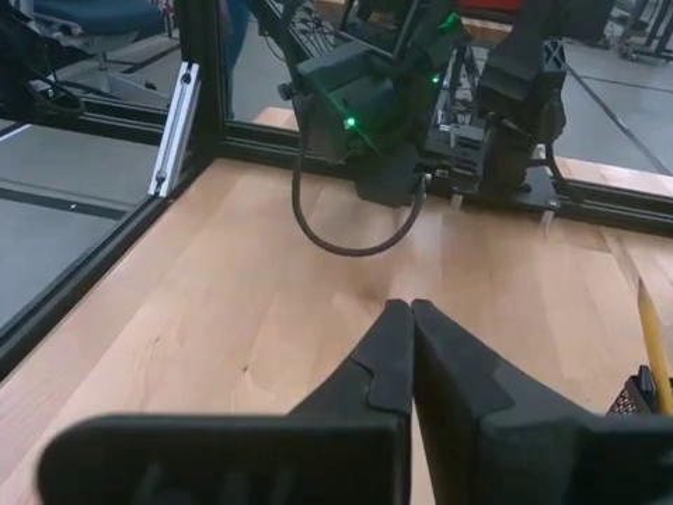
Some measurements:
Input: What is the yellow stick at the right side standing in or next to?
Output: A black mesh holder
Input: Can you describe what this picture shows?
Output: A black gripper reaches over a light wooden tabletop with a black frame, with dark robotic equipment showing green lights at the far side and a lab-like room behind.
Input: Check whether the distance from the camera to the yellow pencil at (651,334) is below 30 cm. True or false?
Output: True
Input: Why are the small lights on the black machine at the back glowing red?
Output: The small lights on that machine are glowing green, not red.
